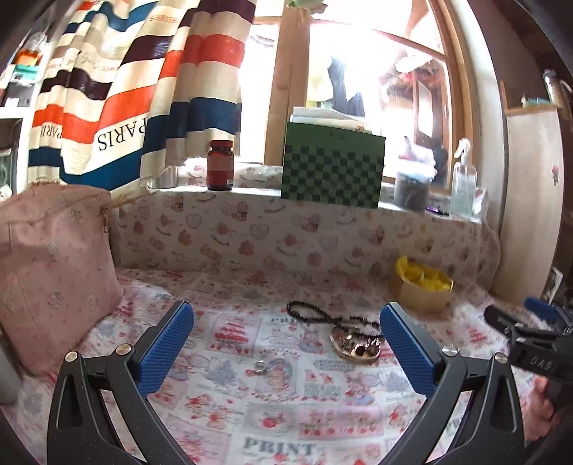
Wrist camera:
The actual distance between the point at (x=360, y=255) and the point at (x=293, y=195) is close to 17.9 centimeters.
The point at (x=258, y=400) is at a depth of 15.0 centimeters.
The point at (x=295, y=363) appears at a camera distance of 19.1 centimeters.
The estimated distance from the point at (x=295, y=363) to the point at (x=258, y=400) is 5.5 centimeters.
Looking at the point at (x=365, y=274) and the point at (x=346, y=370), what sits nearer the lens is the point at (x=346, y=370).
The picture puts the point at (x=293, y=195) at a depth of 35.9 centimeters.
Measured from the camera, the point at (x=205, y=192) is 38.8 centimeters away.
The scene depth at the point at (x=360, y=255) is 41.3 centimeters.
